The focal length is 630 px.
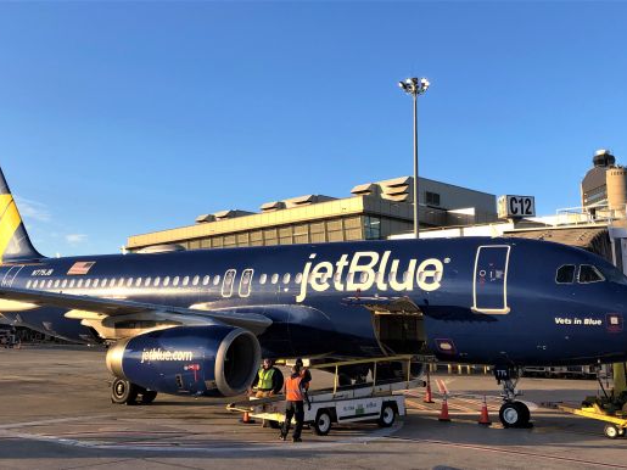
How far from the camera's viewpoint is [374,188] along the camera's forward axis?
204ft

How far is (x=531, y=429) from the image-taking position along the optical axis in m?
13.7

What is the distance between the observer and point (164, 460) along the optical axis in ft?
33.8

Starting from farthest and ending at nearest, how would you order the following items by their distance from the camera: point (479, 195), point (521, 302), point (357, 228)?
point (479, 195)
point (357, 228)
point (521, 302)

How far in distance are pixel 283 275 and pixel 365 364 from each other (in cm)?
327

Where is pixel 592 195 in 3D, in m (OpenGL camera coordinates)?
(35.20, 4.99, -78.10)

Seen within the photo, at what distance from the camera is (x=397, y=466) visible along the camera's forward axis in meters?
9.90

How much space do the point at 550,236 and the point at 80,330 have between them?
19.8 metres

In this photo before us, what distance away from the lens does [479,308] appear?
13.9 m

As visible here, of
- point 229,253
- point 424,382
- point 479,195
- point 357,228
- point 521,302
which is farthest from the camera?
point 479,195

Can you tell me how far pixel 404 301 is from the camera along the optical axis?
47.4 feet

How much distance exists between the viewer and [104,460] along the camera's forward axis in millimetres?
10296

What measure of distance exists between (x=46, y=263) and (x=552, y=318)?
18.8 m

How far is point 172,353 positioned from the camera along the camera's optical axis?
14.0 meters

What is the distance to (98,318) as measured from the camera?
16778 mm

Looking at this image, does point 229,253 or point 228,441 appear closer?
point 228,441

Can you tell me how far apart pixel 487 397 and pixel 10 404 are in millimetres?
14509

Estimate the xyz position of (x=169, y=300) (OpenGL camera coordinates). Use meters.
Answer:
(-4.34, -1.97, -19.08)

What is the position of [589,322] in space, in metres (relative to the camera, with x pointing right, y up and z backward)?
(5.72, -1.80, -12.80)

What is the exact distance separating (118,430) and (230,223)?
4781 cm

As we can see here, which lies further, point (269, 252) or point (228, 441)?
point (269, 252)

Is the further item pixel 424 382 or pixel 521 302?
pixel 424 382

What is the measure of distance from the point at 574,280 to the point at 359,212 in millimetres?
37021
